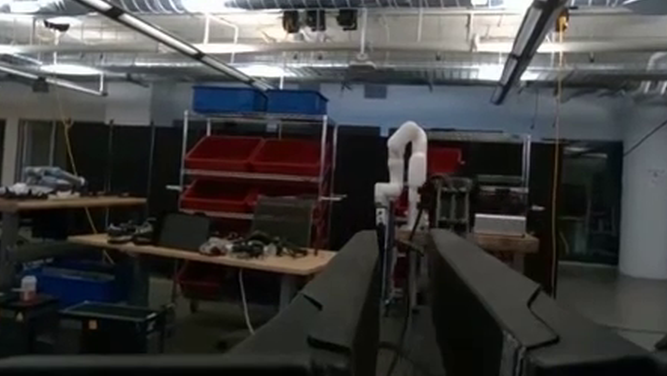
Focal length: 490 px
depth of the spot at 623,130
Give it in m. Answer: I'd say 4.842 meters.
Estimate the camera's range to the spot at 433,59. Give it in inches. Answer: 185.3 inches.
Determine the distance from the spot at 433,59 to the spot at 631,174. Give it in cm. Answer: My estimate is 234.2 centimeters.
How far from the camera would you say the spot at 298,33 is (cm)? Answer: The spot at 298,33 sits about 477.5 centimeters away.
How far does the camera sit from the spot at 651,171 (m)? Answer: The camera is 4.776 meters from the spot at 651,171.
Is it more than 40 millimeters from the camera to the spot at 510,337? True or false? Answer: true
